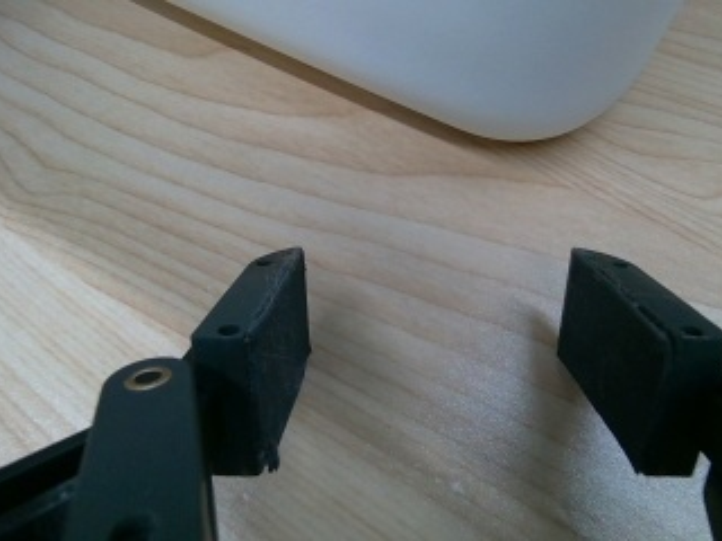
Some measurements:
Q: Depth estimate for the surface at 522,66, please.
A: roughly 100 millimeters
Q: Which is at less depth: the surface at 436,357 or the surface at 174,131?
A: the surface at 436,357
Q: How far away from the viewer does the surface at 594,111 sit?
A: roughly 114 millimeters
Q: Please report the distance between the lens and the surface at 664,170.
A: roughly 125 millimeters
